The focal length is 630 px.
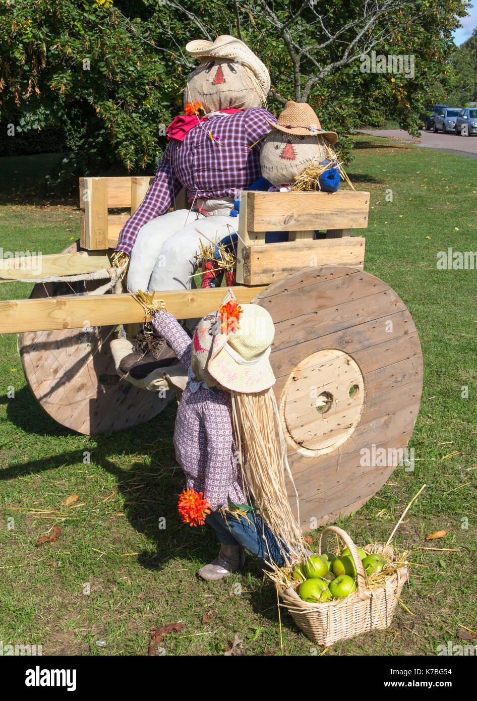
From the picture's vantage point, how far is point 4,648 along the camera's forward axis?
2.67 metres

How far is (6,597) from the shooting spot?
2.97m

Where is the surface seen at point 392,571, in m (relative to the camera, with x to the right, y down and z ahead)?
(0.66, 0.95, 2.71)

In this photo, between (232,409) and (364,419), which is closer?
(232,409)

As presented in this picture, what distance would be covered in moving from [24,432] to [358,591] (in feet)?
9.49

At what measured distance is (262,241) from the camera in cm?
302

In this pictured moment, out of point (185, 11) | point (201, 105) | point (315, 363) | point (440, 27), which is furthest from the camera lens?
point (440, 27)

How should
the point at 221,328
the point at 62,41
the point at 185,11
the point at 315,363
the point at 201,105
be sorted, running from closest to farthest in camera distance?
the point at 221,328
the point at 315,363
the point at 201,105
the point at 185,11
the point at 62,41

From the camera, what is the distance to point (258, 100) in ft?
12.7

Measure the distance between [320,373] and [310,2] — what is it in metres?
7.45

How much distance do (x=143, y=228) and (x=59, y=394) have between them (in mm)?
1329

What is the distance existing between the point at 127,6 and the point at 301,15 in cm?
345

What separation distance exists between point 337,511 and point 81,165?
1298 cm

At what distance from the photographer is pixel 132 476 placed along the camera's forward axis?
13.3 feet

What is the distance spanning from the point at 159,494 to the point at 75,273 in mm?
1551

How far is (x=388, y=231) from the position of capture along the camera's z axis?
39.4ft

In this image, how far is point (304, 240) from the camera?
3.06 meters

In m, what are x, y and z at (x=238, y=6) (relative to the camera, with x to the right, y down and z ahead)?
(0.00, -5.05, 9.26)

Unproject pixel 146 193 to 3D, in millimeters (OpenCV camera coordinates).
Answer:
(-588, -1001, 4031)

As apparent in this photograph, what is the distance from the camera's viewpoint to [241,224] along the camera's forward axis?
9.77 feet

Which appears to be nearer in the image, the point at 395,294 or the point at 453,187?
the point at 395,294

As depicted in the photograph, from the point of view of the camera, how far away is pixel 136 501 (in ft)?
12.4
